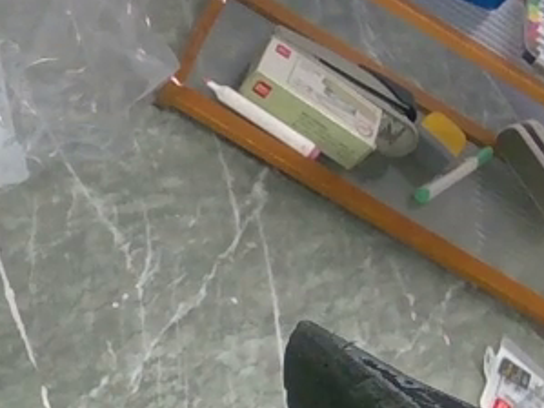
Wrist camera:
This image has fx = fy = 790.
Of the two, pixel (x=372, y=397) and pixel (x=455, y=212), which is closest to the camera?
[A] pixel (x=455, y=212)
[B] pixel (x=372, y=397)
[B]
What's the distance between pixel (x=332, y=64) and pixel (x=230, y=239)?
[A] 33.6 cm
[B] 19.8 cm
[B]
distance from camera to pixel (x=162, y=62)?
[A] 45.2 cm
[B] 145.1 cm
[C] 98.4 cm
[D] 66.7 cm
[D]
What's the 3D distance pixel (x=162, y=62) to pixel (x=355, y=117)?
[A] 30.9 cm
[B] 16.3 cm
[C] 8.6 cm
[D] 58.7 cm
[B]
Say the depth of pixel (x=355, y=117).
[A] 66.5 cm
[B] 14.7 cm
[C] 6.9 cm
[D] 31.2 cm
[A]
